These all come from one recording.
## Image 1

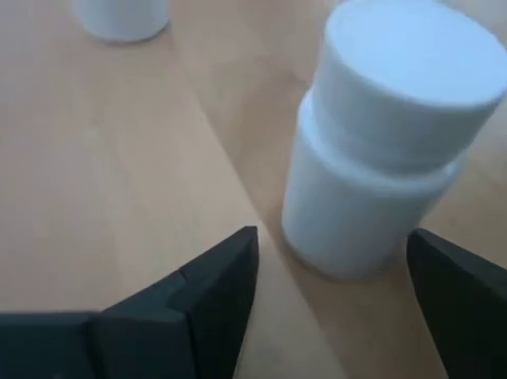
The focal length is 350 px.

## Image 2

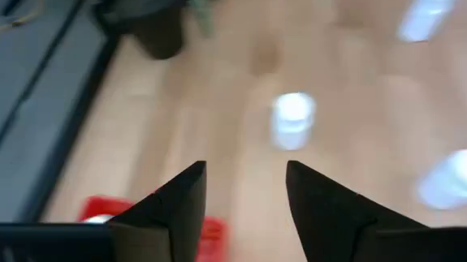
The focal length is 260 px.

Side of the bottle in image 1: left.
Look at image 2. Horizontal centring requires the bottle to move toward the left.
